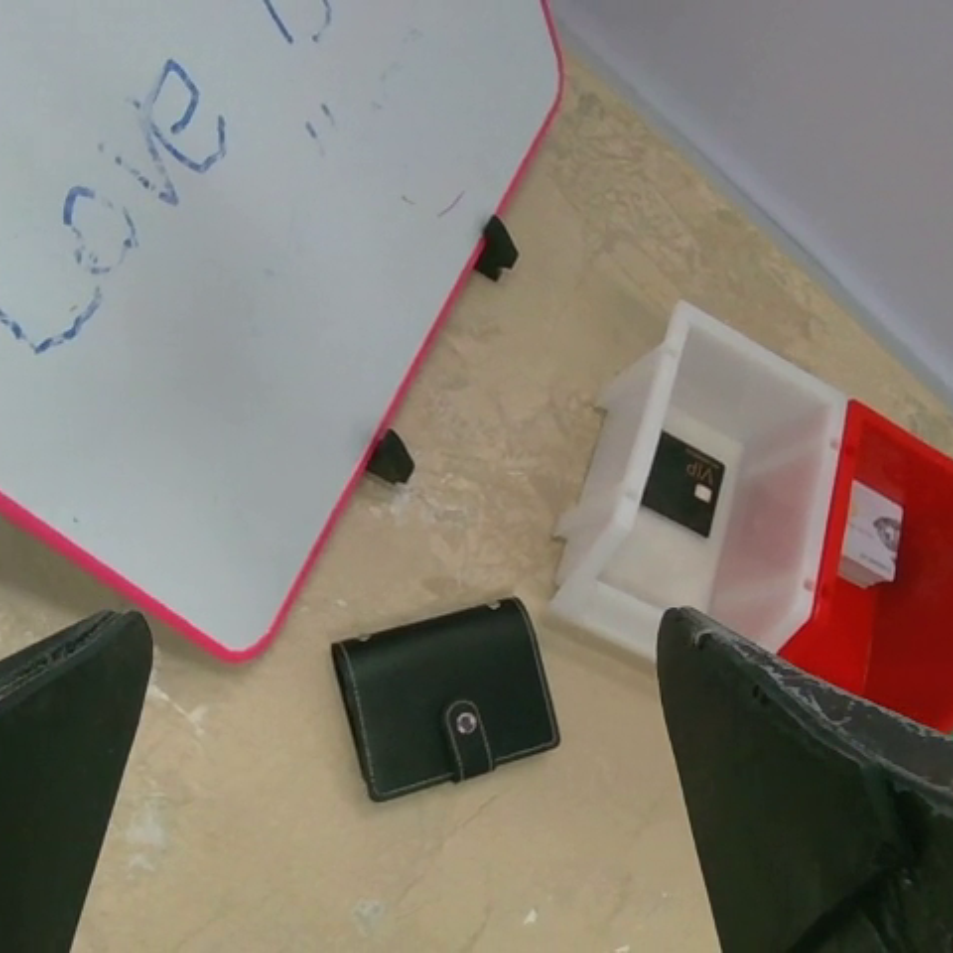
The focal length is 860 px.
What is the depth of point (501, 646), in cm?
43.9
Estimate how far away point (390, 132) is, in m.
0.407
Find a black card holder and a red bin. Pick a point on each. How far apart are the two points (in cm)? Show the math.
Black card holder: pixel (439, 676), depth: about 42.3 cm
Red bin: pixel (890, 640), depth: about 53.0 cm
Difference across the image: about 28.1 cm
Depth difference = 53.0 - 42.3 = 10.7 cm
Distance = sqrt(difference across the image^2 + depth difference^2) = sqrt(28.1^2 + 10.7^2) = 30.1 cm
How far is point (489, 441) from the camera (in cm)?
49.4
